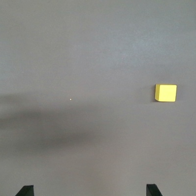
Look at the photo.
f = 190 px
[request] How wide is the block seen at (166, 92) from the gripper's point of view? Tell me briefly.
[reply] The span of the block seen at (166, 92) from edge to edge is 2.5 in.
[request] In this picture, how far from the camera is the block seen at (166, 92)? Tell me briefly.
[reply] From where the picture was taken, the block seen at (166, 92) is about 22.0 in away.
